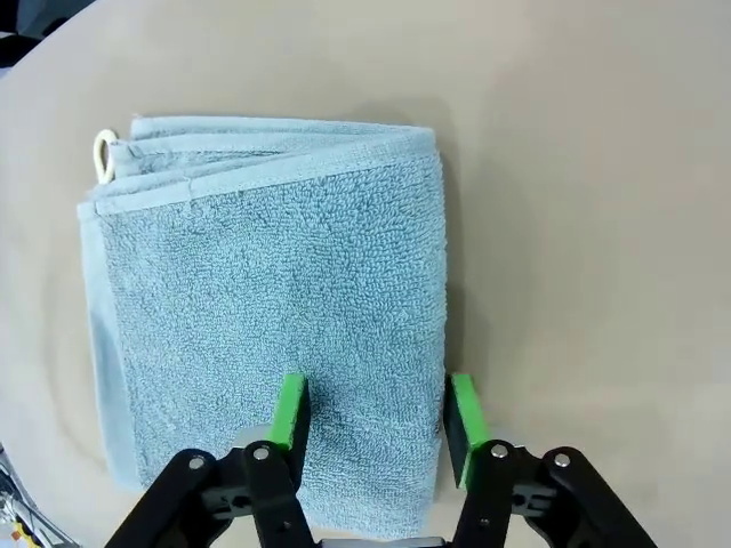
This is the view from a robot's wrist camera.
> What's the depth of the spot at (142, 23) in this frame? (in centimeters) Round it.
Roughly 15 centimeters
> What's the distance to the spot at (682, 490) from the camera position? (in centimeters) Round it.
Roughly 13 centimeters
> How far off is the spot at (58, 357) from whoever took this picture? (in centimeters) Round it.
Roughly 26 centimeters
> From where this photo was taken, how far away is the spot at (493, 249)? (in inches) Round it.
Roughly 5 inches
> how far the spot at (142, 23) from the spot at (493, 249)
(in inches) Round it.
Roughly 8 inches
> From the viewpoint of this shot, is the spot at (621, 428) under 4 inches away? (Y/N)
N
